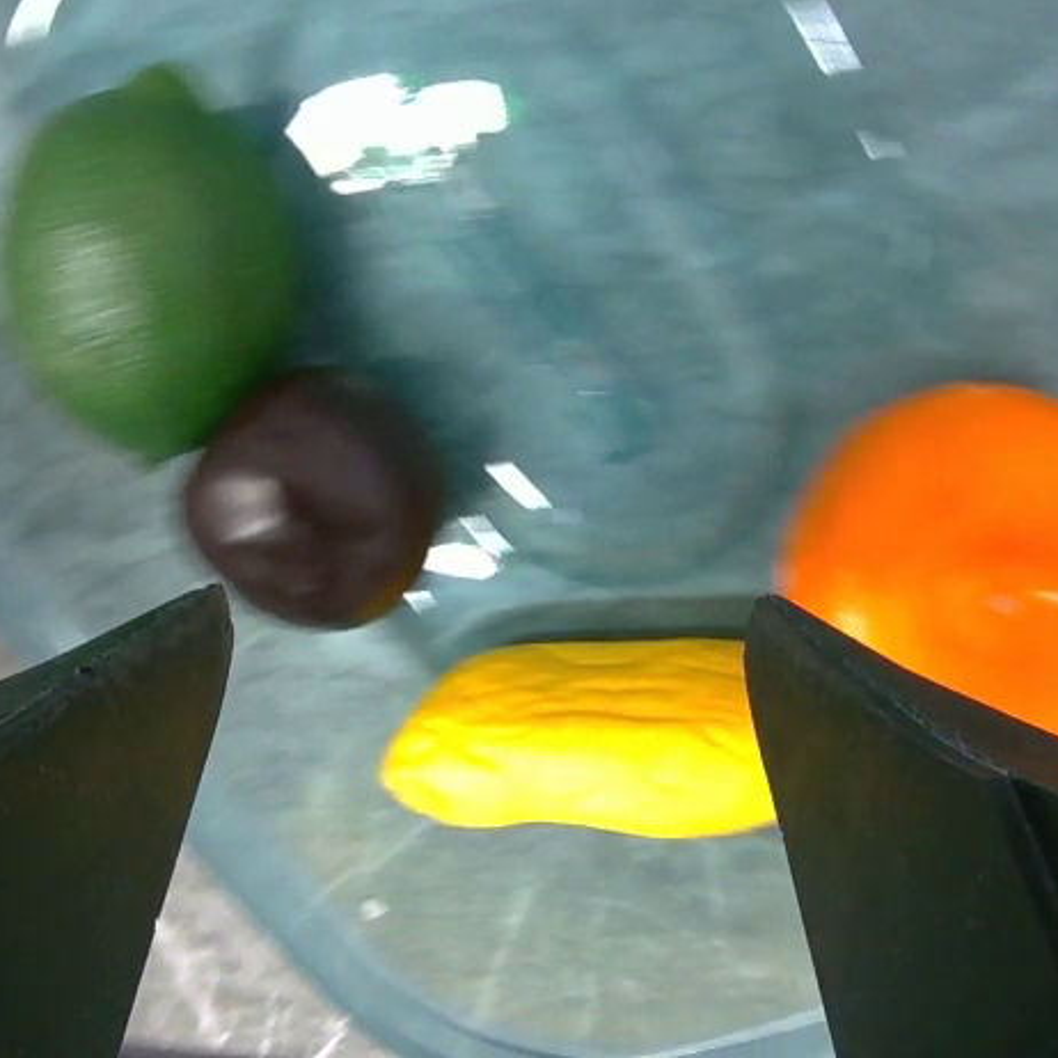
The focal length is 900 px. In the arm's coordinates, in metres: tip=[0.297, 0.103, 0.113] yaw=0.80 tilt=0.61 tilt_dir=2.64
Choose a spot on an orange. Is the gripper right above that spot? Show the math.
Orange: at (985, 532)
Spot straight below the gripper: (567, 463)
Gap right in the picture ≈ 0.091 m
Gap up in the picture ≈ 0.004 m
Picture right, in the arm's axes = (cos(yaw), sin(yaw)) = (cos(0.80), sin(0.80)) = (0.697, 0.717)
Picture up, in the arm's axes = (-sin(yaw), cos(yaw)) = (-0.717, 0.697)
Move = gap right * picture right + gap up * picture up = 0.091 * (0.697, 0.717) + 0.004 * (-0.717, 0.697) = (0.061, 0.068) m
New position = tip + move = (0.297, 0.103) + (0.061, 0.068) = (0.358, 0.171) m
Length of the move = sqrt(0.061^2 + 0.068^2) = 0.091 m
Lined up (within 0.02 m)? 0.091 >= 0.02, so no
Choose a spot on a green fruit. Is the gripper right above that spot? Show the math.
Green fruit: at (152, 269)
Spot straight below the gripper: (567, 463)
Gap right in the picture ≈ -0.082 m
Gap up in the picture ≈ 0.054 m
Picture right, in the arm's axes = (cos(yaw), sin(yaw)) = (cos(0.80), sin(0.80)) = (0.697, 0.717)
Picture up, in the arm's axes = (-sin(yaw), cos(yaw)) = (-0.717, 0.697)
Move = gap right * picture right + gap up * picture up = -0.082 * (0.697, 0.717) + 0.054 * (-0.717, 0.697) = (-0.096, -0.021) m
New position = tip + move = (0.297, 0.103) + (-0.096, -0.021) = (0.201, 0.082) m
Length of the move = sqrt((-0.096)^2 + (-0.021)^2) = 0.098 m
Lined up (within 0.02 m)? 0.098 >= 0.02, so no
